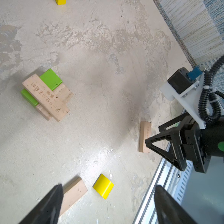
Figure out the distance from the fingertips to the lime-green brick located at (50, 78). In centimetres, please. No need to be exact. 19
